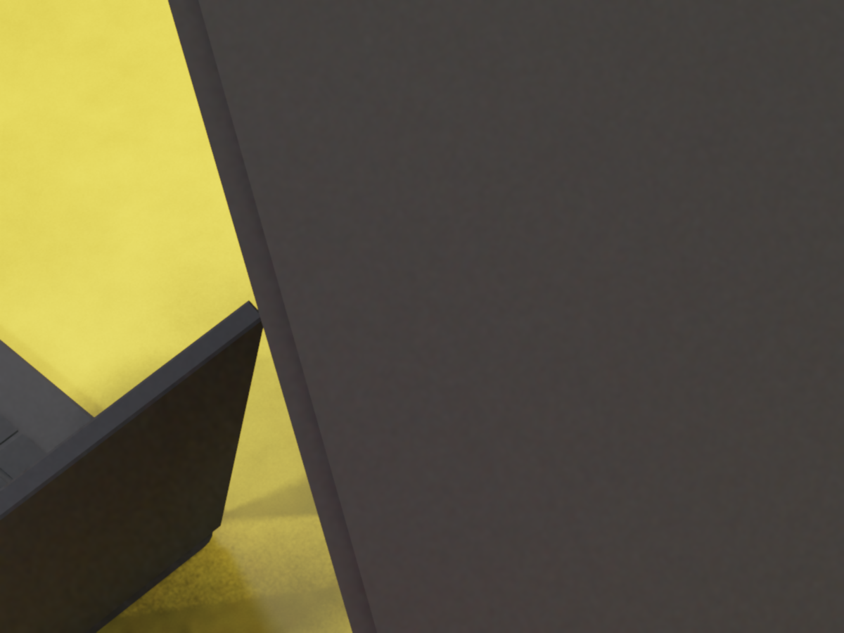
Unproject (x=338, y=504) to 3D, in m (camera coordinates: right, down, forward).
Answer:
(-0.018, 0.041, 0.707)

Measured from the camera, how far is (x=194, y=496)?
114.5 cm

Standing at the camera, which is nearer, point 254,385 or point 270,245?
point 270,245

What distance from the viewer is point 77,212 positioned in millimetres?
1340

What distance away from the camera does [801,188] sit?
0.634m

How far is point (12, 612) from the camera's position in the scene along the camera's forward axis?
3.568ft

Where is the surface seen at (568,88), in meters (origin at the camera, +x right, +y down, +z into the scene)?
(0.028, -0.043, 0.612)

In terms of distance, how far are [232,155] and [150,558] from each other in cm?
55.7

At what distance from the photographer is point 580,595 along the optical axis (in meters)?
0.728

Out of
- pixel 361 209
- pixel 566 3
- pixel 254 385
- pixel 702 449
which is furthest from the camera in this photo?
pixel 254 385

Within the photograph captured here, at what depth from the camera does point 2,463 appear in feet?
4.058

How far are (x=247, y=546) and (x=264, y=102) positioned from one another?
2.001 feet

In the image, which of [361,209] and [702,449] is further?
[702,449]

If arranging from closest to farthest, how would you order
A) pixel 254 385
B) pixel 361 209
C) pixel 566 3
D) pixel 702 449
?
pixel 566 3
pixel 361 209
pixel 702 449
pixel 254 385

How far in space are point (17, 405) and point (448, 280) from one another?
2.066 feet

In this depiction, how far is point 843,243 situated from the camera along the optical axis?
2.119ft

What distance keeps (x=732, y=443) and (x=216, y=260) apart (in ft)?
2.094

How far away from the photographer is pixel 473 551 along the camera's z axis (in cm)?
71.5

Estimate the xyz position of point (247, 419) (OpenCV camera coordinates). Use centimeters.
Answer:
(-6.7, 4.0, 125.0)

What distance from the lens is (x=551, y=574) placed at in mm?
722

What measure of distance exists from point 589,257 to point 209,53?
0.091 meters

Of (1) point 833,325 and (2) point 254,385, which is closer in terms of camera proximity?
(1) point 833,325

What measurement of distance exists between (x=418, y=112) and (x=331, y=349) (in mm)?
69
